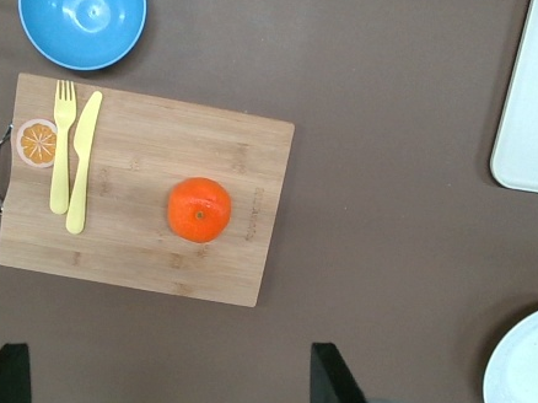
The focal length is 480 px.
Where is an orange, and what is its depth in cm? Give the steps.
Location: (199, 202)
Endpoints: (200, 177), (200, 242)
Size in pixels = 242 − 177 = 65 px
True size ≈ 7.4 cm
Depth = focal length × true size ÷ size in pixels = 480 × 7.4 ÷ 65 = 54.6 cm
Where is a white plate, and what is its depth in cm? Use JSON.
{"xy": [537, 376], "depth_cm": 64.0}
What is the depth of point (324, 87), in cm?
57.8
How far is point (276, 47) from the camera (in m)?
0.57
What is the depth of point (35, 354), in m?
0.62
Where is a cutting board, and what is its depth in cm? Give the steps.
Location: (155, 143)
Endpoints: (11, 168), (275, 214)
Size in pixels = √((275 − 11)² + (214 − 168)²) = 268 px
True size ≈ 32.6 cm
Depth = focal length × true size ÷ size in pixels = 480 × 32.6 ÷ 268 = 58.4 cm
